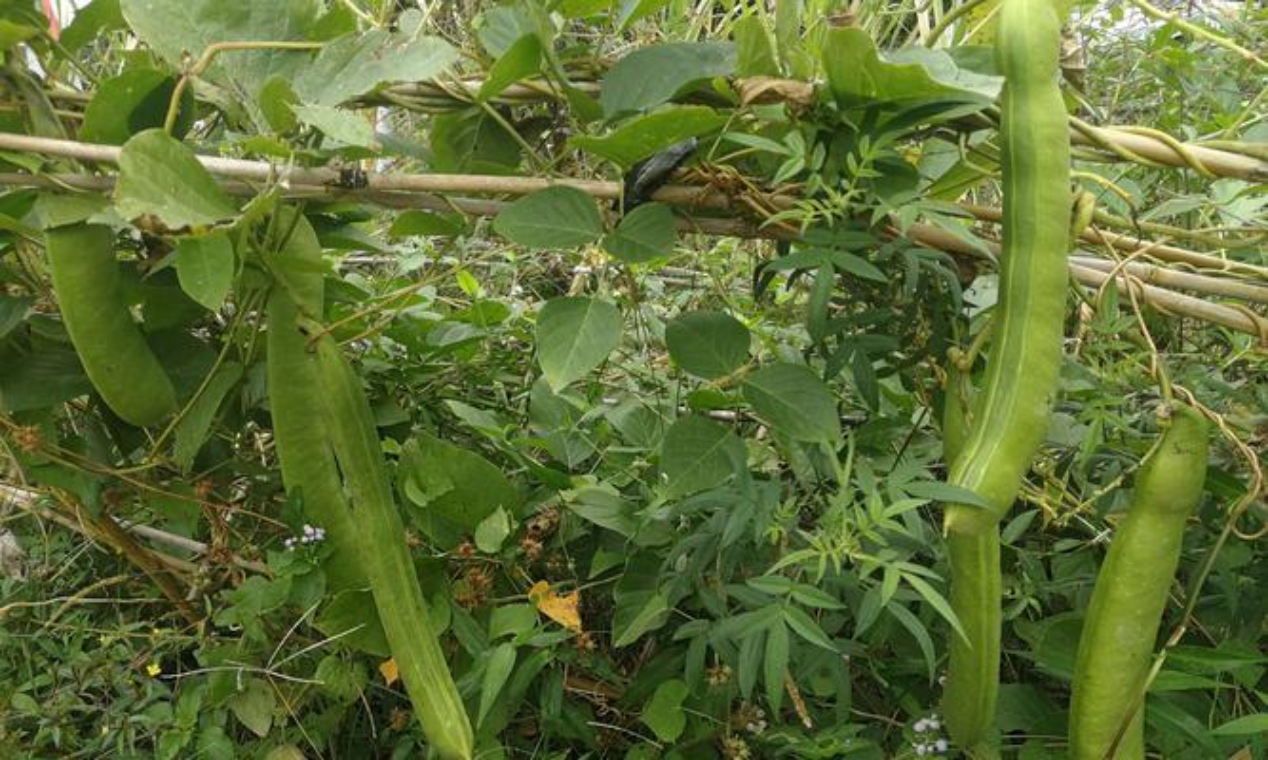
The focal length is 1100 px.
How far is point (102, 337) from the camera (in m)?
0.991
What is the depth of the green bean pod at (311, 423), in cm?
103.8
